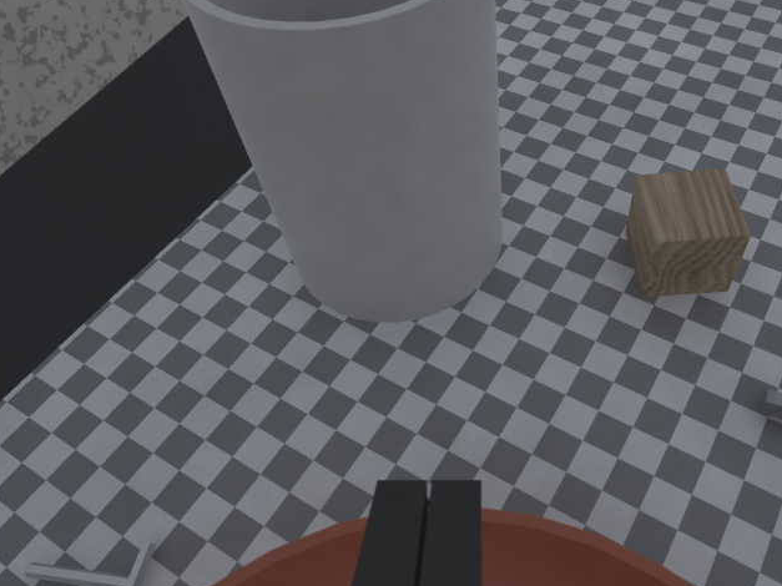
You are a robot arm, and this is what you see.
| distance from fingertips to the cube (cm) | 12.3 |
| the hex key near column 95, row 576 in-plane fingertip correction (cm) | left 9.5, then down 4.8 |
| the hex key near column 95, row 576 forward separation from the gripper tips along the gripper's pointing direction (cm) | 3.6 |
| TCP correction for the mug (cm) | left 1.8, then up 6.8 |
